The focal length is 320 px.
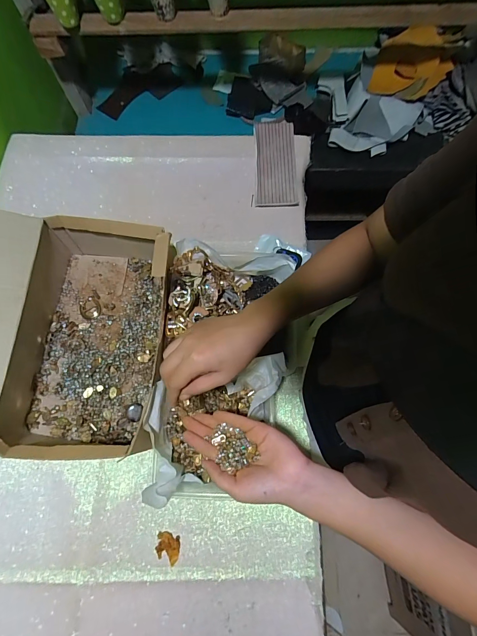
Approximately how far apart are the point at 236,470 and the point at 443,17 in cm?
84.2

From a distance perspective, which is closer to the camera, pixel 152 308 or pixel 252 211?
pixel 152 308

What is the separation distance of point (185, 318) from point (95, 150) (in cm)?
42.9

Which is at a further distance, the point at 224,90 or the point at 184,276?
the point at 224,90

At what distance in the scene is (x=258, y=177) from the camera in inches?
24.59

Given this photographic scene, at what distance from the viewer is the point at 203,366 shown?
1.062 ft

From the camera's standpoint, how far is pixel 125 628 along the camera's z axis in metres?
0.43

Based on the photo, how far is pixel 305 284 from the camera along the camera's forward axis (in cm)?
36.3

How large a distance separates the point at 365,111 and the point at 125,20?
0.54 meters

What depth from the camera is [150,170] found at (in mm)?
636

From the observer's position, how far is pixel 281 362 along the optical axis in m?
0.48

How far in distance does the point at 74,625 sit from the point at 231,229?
0.64 meters

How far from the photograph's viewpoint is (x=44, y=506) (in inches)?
18.63

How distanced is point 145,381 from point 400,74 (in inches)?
33.95

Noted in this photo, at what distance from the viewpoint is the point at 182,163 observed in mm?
636

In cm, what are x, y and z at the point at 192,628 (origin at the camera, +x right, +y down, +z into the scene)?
(-6.1, 41.1, 42.8)

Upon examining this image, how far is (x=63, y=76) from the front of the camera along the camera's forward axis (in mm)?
776

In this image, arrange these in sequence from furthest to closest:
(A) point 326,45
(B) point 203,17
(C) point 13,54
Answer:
1. (A) point 326,45
2. (C) point 13,54
3. (B) point 203,17

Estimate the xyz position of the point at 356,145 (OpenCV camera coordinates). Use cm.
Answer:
(28.5, -41.4, 77.8)

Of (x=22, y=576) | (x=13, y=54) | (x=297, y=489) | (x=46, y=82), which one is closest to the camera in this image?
(x=297, y=489)

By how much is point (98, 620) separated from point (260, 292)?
510mm

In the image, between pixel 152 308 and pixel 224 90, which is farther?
pixel 224 90

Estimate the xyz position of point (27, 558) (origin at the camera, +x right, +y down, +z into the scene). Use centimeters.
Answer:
(-29.6, 33.8, 45.3)
